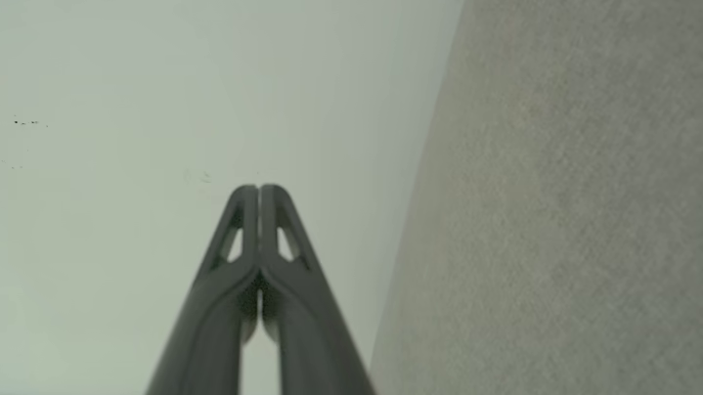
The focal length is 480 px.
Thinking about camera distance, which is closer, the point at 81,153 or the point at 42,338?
the point at 81,153

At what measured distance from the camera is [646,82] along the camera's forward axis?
0.594ft

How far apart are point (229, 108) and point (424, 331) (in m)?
0.348

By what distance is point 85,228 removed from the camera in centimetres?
62.2

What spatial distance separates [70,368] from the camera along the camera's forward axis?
78.1 cm

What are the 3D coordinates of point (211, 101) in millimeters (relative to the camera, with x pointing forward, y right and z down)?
(567, -173, -120)

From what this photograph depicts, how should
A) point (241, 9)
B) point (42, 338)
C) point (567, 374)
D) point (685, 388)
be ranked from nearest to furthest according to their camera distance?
point (685, 388) < point (567, 374) < point (241, 9) < point (42, 338)

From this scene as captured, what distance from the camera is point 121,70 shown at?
0.528m

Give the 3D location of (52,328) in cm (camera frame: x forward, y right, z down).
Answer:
(72.1, -49.4, 22.1)

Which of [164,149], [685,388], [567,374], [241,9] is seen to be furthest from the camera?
[164,149]

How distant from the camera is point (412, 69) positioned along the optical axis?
1.975 ft

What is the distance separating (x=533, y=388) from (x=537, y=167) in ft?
0.350

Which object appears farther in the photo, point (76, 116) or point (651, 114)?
point (76, 116)

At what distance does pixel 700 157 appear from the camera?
0.534ft

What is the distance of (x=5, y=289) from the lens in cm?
66.2

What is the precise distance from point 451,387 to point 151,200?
445 mm

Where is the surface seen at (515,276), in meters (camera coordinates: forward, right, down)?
(0.268, 0.083, 0.040)

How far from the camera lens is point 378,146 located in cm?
64.0

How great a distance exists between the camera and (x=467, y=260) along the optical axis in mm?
327

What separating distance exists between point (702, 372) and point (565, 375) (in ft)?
0.221

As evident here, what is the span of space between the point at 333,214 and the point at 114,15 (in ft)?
1.262

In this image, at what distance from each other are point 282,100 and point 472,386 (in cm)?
39.0

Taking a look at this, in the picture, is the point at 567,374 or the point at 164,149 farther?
the point at 164,149
